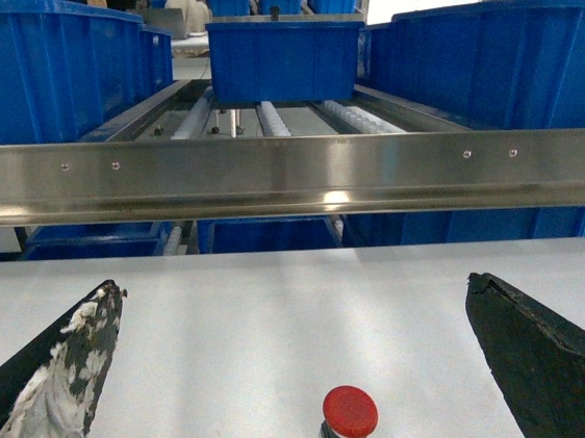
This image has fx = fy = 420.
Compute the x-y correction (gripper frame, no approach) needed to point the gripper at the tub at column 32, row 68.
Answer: 246 mm left, then 34 mm down
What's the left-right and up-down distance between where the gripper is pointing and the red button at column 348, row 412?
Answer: 51 mm right, then 202 mm down
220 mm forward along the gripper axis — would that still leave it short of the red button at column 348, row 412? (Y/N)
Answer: N
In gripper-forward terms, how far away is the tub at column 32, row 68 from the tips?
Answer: 375 mm
